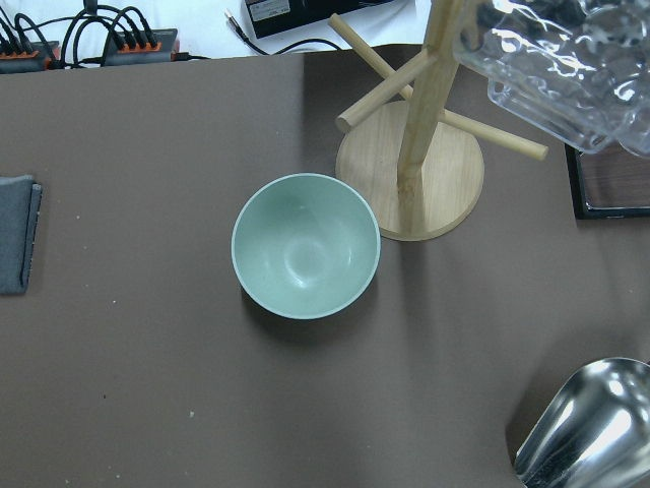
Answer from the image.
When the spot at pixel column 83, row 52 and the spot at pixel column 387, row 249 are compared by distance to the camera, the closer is the spot at pixel column 387, row 249.
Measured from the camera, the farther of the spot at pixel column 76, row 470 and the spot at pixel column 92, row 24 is the spot at pixel column 92, row 24.
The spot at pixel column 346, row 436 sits 0.441 m from the camera.
